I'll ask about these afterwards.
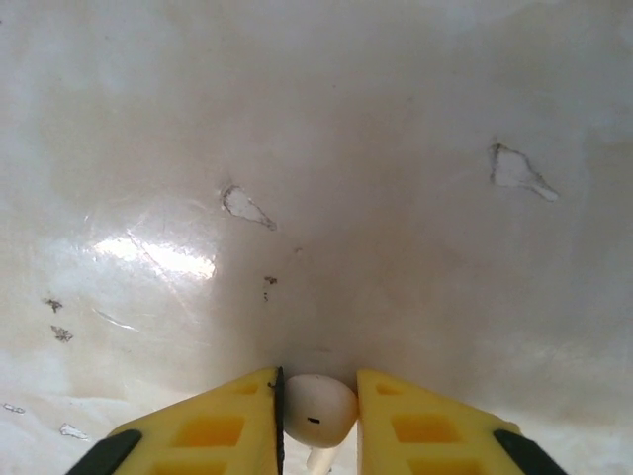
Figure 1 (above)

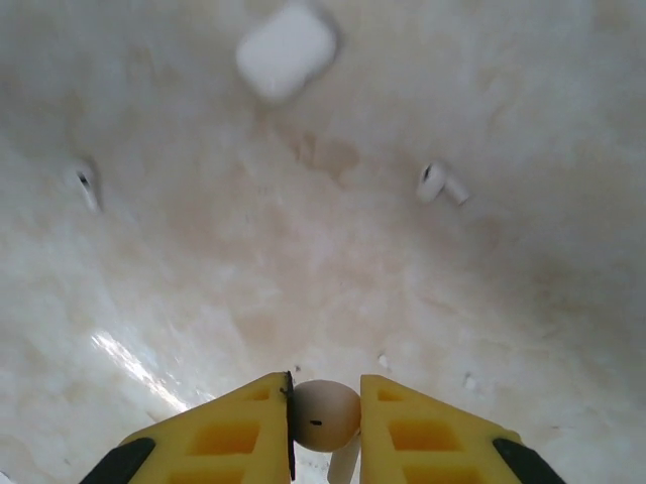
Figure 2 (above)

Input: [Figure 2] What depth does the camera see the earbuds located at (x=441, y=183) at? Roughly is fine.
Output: approx. 23 centimeters
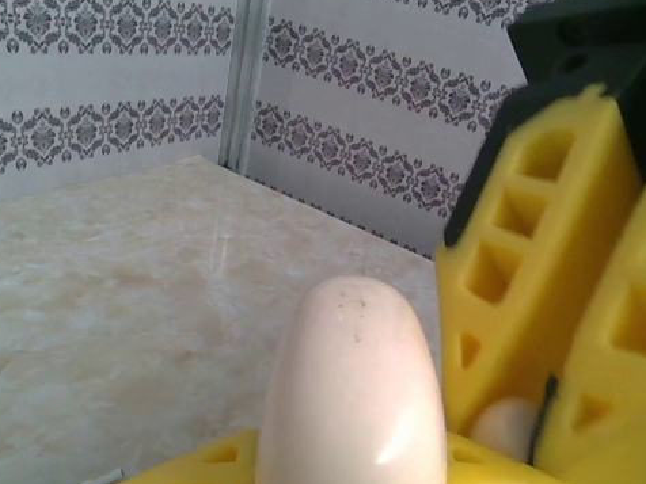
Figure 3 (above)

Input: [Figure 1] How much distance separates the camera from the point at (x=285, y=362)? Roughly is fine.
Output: approx. 9 centimeters
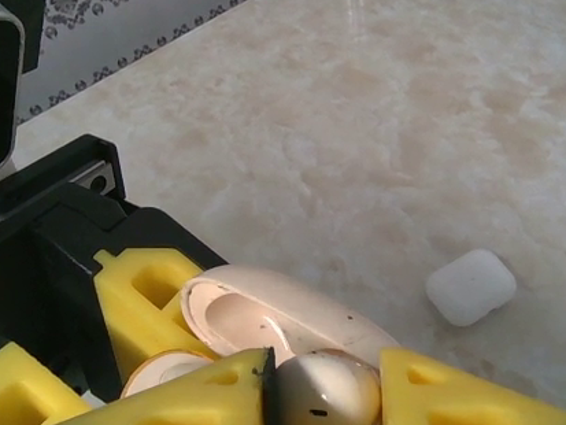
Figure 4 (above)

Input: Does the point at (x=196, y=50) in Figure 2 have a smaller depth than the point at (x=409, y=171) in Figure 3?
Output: yep
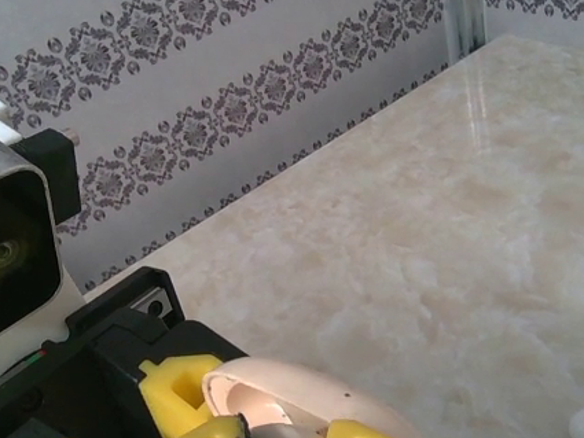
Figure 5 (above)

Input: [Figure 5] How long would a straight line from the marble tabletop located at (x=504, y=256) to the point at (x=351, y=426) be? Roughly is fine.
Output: approx. 42 centimeters
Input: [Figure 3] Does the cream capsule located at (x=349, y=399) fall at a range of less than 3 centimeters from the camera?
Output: nope
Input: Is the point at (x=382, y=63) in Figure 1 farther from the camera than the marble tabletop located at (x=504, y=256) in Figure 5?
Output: nope
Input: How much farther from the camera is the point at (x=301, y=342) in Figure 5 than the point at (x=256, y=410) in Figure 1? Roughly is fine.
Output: 39 centimeters
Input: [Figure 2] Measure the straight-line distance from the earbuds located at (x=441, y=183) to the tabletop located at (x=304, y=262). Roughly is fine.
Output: approx. 9 centimeters
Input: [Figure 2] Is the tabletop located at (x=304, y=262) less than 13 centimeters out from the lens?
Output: nope
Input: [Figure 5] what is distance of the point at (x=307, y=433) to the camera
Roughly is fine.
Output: approx. 9 centimeters
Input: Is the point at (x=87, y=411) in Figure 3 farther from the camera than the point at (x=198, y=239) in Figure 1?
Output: yep
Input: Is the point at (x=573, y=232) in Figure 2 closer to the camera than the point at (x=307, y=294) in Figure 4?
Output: nope
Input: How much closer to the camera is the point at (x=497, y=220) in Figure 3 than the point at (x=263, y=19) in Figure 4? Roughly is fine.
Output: 55 centimeters
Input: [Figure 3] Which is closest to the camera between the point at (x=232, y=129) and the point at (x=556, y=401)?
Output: the point at (x=556, y=401)
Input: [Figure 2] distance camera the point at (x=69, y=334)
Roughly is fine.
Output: approx. 25 centimeters
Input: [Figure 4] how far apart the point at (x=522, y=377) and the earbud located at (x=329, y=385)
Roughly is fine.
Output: approx. 32 centimeters
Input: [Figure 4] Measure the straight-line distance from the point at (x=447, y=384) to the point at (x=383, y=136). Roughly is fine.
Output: approx. 44 centimeters
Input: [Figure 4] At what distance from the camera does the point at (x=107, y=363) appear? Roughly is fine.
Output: approx. 14 centimeters
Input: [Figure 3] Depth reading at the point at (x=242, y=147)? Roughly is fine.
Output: approx. 94 centimeters
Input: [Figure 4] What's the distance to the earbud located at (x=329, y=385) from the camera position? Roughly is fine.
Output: approx. 8 centimeters
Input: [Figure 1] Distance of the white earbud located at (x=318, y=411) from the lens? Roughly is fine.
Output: approx. 8 centimeters
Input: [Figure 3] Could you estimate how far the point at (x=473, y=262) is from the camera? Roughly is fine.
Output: approx. 10 centimeters
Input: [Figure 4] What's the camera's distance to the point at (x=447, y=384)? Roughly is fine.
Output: approx. 8 centimeters
